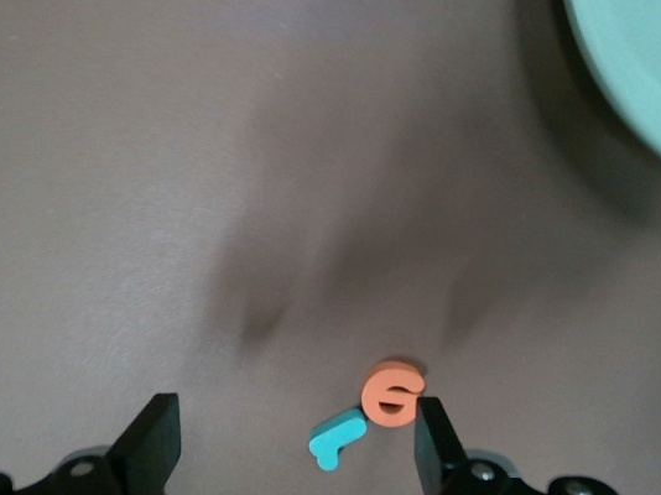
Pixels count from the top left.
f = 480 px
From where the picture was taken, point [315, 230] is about 19.2cm away.
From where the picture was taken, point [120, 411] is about 20.3cm away.
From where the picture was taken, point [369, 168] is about 18.8cm away.
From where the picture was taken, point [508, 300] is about 19.8cm away.
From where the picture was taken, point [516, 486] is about 11.0cm away.
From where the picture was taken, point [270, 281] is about 19.5cm away.
